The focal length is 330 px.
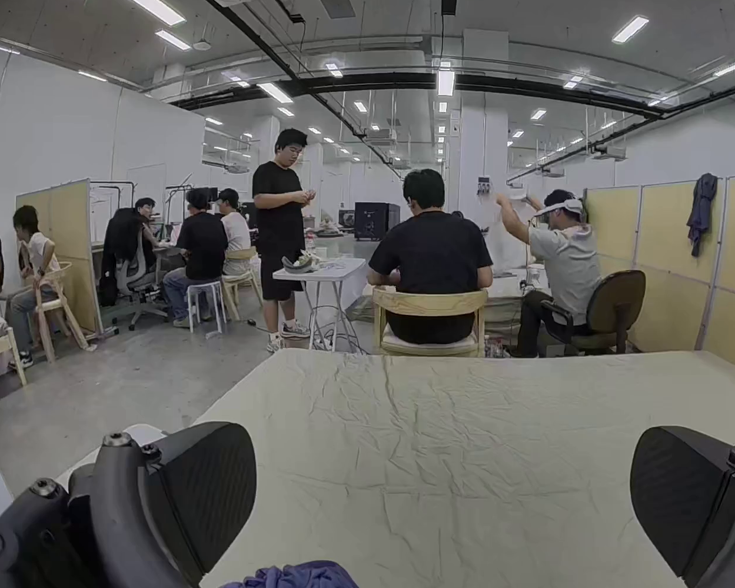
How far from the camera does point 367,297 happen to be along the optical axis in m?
2.31

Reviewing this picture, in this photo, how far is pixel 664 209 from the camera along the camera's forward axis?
169.7 cm

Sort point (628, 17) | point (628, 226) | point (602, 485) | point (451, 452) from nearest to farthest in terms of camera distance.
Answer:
1. point (602, 485)
2. point (451, 452)
3. point (628, 226)
4. point (628, 17)

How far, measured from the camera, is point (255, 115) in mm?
7521

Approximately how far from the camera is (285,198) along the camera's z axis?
7.277 feet

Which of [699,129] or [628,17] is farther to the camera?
[699,129]

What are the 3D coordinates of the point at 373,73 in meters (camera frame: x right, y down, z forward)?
(-0.089, -4.472, 5.896)

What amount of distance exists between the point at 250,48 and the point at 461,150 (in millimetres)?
5462

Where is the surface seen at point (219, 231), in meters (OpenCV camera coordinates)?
(-1.401, -0.539, 2.943)

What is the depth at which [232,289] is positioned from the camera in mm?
3367

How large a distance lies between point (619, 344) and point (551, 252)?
67.6cm

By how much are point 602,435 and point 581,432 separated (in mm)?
59

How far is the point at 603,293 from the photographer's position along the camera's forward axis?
4.627ft

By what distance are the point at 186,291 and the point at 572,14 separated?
24.914 ft

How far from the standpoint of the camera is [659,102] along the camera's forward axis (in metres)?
4.60

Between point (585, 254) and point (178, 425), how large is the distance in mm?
2412

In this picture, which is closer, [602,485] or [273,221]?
[602,485]

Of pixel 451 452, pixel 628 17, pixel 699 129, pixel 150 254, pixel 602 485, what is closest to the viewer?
pixel 602 485

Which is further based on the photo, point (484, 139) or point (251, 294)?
point (484, 139)

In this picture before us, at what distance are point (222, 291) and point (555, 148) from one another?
25.413 ft

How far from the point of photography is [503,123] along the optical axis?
19.624ft

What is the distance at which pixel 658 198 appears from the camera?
69.63 inches

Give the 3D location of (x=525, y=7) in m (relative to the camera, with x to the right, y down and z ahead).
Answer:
(2.676, -5.456, 4.223)
